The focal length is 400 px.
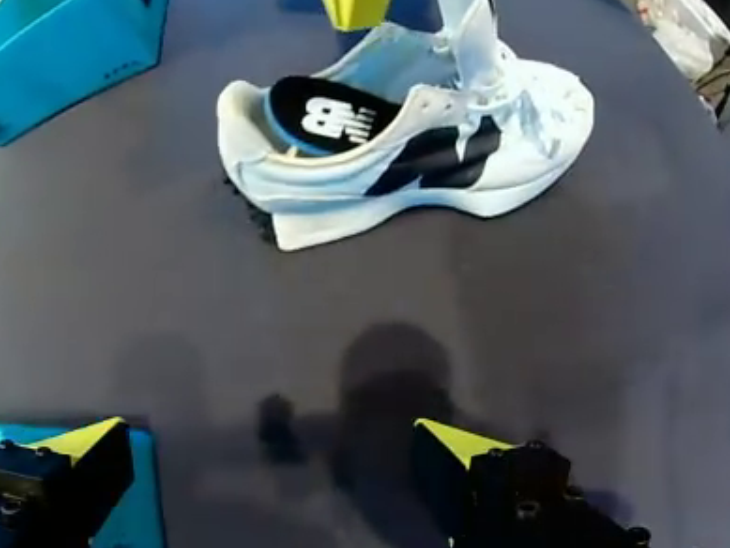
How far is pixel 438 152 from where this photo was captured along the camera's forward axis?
0.752 ft

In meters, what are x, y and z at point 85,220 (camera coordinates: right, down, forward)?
(-0.271, -0.055, 0.317)

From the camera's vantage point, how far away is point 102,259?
0.302 metres

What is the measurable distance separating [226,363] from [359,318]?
3.97 inches

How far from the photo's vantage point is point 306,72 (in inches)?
13.77

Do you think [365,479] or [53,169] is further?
[53,169]

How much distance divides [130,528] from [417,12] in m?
0.543

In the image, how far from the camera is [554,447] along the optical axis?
23.6 centimetres

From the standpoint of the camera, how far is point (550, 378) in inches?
9.88

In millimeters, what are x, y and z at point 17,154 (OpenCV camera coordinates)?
(-461, -171, 368)

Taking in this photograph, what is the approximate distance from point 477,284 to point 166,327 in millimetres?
236

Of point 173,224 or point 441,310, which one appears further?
point 173,224

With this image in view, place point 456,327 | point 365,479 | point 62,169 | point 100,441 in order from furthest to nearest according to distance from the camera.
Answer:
point 62,169, point 456,327, point 365,479, point 100,441

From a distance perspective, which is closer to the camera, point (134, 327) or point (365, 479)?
point (365, 479)

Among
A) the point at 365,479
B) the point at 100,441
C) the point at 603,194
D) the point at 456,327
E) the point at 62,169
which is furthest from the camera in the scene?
the point at 62,169

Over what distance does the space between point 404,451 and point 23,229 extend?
1.479ft

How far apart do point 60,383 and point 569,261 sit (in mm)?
436

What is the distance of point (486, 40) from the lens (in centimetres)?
16.4

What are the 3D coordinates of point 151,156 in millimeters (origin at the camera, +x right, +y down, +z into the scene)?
(-203, -117, 334)

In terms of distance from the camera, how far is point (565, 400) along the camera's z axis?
0.245 meters

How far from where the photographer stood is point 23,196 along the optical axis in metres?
0.341

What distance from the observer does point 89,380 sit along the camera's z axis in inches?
10.50

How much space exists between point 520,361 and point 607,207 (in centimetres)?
15.1
